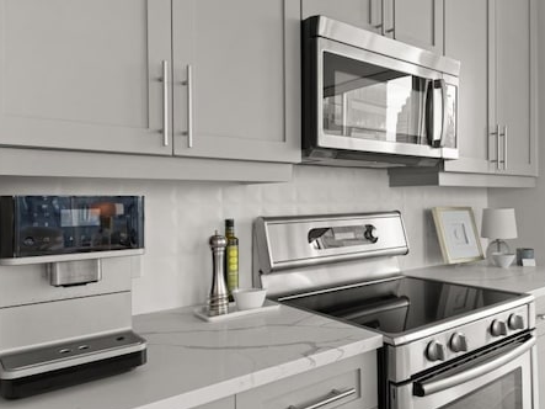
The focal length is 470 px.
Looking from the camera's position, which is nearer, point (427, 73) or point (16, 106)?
point (16, 106)

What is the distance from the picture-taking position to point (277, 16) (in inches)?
56.9

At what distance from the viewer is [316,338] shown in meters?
1.26

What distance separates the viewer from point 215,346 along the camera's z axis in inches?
47.5

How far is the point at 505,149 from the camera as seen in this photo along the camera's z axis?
2276mm

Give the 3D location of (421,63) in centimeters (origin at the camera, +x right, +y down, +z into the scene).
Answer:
(56, -53, 177)

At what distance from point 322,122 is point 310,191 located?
521mm

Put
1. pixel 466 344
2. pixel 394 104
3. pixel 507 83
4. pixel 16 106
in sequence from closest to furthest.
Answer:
pixel 16 106
pixel 466 344
pixel 394 104
pixel 507 83

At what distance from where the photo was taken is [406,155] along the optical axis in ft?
5.76

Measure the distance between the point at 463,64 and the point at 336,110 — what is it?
0.89m

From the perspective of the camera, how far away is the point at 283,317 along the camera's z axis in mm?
1485

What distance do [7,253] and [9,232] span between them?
4cm

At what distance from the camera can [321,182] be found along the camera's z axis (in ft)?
6.58

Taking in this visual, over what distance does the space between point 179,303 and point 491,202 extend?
6.61ft

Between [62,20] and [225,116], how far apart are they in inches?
17.9

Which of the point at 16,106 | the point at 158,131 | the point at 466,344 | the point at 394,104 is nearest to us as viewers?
the point at 16,106

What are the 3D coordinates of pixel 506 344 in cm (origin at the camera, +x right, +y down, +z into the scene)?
(83, 50, 164)

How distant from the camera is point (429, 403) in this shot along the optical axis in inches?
51.7

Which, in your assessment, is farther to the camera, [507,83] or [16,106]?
[507,83]

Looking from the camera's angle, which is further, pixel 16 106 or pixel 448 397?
pixel 448 397

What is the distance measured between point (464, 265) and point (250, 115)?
5.40 feet

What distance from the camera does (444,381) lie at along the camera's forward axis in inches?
52.8

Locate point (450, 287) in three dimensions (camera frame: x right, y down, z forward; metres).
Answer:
(0.75, 0.35, 1.94)
